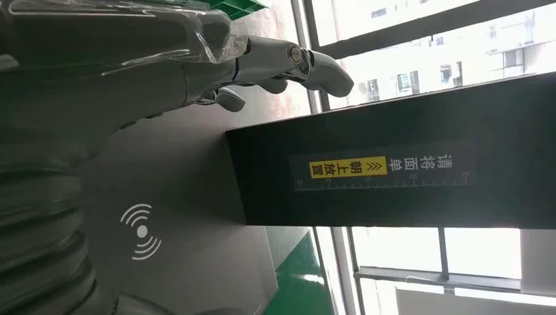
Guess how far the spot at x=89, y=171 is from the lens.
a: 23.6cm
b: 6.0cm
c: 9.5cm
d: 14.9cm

a

